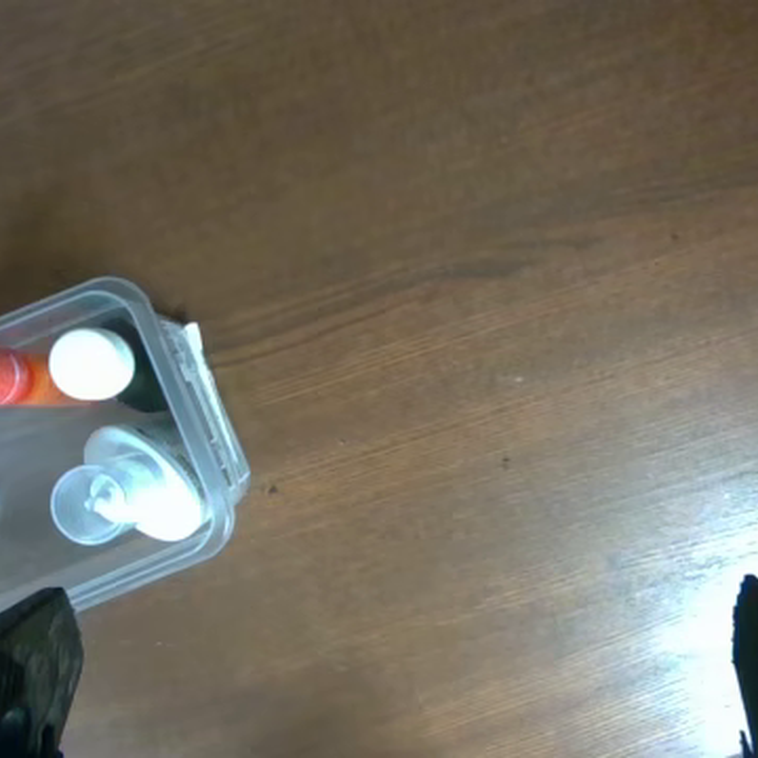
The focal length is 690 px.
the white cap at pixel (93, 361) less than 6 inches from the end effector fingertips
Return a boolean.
False
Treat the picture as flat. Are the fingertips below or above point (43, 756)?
Above
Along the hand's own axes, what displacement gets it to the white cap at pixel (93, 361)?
Left: 4.7 inches, then down: 1.6 inches, then forward: 7.3 inches
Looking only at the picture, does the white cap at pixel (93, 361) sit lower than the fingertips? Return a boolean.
False
